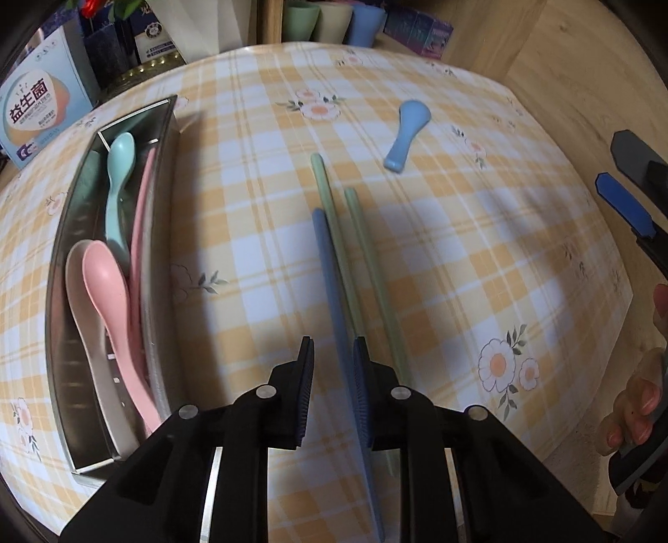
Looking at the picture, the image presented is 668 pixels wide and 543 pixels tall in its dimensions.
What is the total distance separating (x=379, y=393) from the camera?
3.09 inches

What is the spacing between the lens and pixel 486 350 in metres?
0.151

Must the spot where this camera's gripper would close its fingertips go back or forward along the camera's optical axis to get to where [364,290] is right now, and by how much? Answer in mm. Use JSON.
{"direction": "forward", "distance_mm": 24}

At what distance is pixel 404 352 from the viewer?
14.4cm

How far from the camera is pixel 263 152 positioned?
18.6cm

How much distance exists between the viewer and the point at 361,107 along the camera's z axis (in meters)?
0.229

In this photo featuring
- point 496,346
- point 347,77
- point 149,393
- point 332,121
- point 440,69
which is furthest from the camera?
point 440,69

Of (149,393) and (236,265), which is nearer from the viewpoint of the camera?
(149,393)

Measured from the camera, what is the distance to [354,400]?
13.0 cm

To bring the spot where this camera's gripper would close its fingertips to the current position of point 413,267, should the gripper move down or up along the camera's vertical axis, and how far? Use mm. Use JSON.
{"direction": "up", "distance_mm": 42}

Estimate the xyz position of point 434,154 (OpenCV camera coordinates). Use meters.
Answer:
(0.099, -0.119, 0.214)

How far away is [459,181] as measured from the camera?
20.6cm

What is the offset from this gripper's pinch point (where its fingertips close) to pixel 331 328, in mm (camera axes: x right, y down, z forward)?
(0, -6, 13)

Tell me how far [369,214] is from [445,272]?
67mm

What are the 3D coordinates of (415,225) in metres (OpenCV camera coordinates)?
(0.061, -0.038, 0.178)

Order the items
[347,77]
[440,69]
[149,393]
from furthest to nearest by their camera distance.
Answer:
[440,69] → [347,77] → [149,393]

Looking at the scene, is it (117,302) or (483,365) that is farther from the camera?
(483,365)

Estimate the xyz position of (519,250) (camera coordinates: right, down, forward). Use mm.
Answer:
(170, -25, 187)

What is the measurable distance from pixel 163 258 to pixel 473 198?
245mm

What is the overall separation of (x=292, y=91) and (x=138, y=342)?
275 mm

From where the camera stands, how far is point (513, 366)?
14.9cm

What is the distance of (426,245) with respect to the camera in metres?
0.174

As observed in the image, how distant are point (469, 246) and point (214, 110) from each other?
0.273 meters

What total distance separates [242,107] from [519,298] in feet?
1.026

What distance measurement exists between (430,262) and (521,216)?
14.0cm

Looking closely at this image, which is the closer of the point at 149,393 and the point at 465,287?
the point at 149,393

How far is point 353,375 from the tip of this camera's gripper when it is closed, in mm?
23
